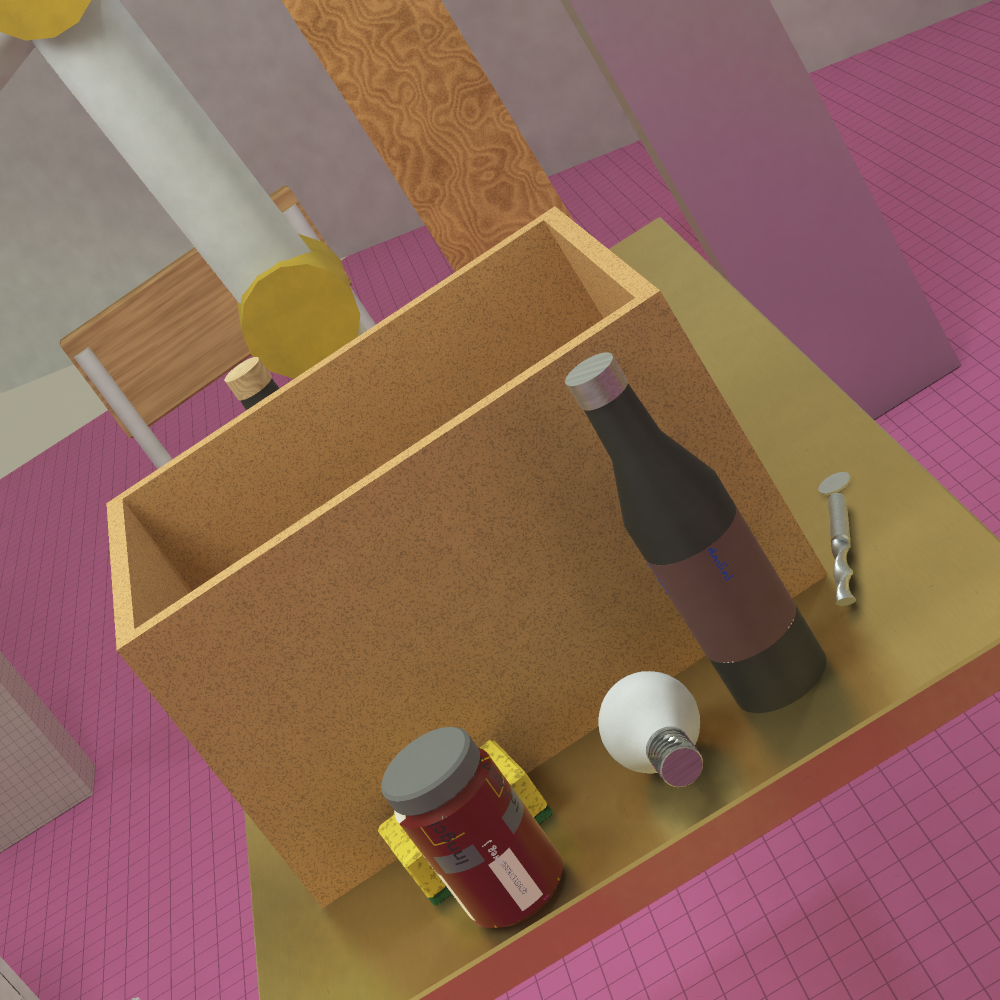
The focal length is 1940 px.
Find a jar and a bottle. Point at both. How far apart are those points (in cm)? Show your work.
Jar: pixel (472, 828), depth ≈ 105.7 cm
Bottle: pixel (700, 548), depth ≈ 107.6 cm
Gap in the image plane ≈ 19.8 cm
Depth gap = 107.6 - 105.7 = 1.9 cm
Distance = √(gap in the image plane² + depth gap²) = √(19.8² + 1.9²) = 19.9 cm
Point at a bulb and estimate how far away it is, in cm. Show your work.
Location: (653, 727)
Opposite edges: (645, 671), (652, 772)
Span in pixels = √((652 - 645)² + (772 - 671)²) = 101 px
True span ≈ 5.8 cm
Depth = focal length × true span / span in pixels = 1940 × 5.8 / 101 = 111.4 cm
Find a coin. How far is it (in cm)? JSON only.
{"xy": [834, 483], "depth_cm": 129.8}
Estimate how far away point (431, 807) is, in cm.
105.1
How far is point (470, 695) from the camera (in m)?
1.189
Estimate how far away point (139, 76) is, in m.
1.566
